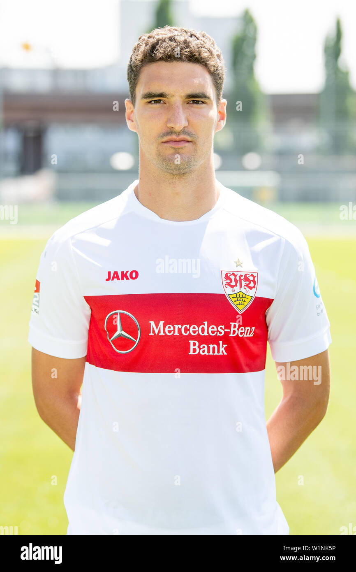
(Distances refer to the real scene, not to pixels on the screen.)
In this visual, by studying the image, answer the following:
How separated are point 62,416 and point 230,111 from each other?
36.6 metres

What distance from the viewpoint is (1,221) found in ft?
89.9

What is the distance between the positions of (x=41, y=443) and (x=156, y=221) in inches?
158

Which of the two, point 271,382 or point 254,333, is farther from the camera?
point 271,382

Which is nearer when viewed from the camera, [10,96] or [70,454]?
[70,454]

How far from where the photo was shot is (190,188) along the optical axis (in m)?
2.05

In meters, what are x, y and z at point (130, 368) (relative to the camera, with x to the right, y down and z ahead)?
(-0.15, 0.26, 1.92)

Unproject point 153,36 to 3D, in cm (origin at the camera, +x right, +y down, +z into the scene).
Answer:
(-8, -85, 205)

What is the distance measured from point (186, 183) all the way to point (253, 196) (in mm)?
31426

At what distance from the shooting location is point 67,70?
48.3 metres

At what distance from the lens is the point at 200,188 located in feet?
6.75

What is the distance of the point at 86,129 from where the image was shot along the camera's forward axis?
4391cm

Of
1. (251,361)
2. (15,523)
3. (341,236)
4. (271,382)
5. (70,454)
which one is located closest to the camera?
(251,361)

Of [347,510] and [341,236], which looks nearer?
[347,510]

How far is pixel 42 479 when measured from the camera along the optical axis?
4.77m

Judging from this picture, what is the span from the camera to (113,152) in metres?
42.0

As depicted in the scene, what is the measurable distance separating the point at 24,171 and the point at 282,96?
56.2 feet

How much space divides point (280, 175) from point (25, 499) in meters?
32.2

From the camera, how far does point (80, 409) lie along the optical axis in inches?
83.4

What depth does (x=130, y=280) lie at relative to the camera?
1.97 m

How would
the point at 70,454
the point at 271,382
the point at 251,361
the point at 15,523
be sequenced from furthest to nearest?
1. the point at 271,382
2. the point at 70,454
3. the point at 15,523
4. the point at 251,361

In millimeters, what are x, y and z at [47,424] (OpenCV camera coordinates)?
(-506, 536, 2350)

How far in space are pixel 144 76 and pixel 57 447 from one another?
412 cm
